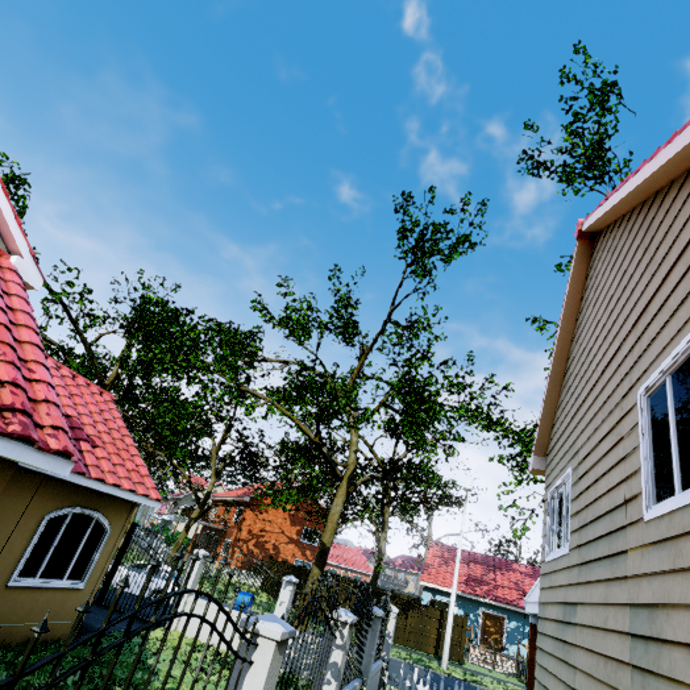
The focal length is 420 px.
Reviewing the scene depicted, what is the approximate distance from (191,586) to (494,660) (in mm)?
21483

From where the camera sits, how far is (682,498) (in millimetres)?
3239

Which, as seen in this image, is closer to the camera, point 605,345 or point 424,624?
point 605,345

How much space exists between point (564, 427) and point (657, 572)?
15.5 feet

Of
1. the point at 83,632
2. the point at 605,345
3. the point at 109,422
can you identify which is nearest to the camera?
the point at 605,345

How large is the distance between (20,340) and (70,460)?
2.08 m

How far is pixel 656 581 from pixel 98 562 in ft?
37.9

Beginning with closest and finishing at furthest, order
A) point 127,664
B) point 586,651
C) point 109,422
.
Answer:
point 586,651, point 127,664, point 109,422

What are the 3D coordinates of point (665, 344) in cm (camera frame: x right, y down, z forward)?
(312, 1, 398)

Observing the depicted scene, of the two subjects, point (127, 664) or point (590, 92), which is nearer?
point (127, 664)

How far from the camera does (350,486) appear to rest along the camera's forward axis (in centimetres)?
1809

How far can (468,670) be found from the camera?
22.0m

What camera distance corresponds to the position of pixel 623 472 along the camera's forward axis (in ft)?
15.1

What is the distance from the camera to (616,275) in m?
5.96

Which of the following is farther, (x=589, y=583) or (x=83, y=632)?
(x=83, y=632)

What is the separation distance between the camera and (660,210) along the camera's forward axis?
4.65 meters

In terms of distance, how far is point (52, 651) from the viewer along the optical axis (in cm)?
878

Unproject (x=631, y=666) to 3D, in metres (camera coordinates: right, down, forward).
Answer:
(2.69, 3.02, 3.72)

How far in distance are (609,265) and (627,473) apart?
3.45 meters

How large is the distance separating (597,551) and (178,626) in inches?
530

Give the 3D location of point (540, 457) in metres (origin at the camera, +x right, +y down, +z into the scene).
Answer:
(4.57, 2.65, 9.53)

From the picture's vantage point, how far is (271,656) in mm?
3783

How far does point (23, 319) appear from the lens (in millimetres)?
6698
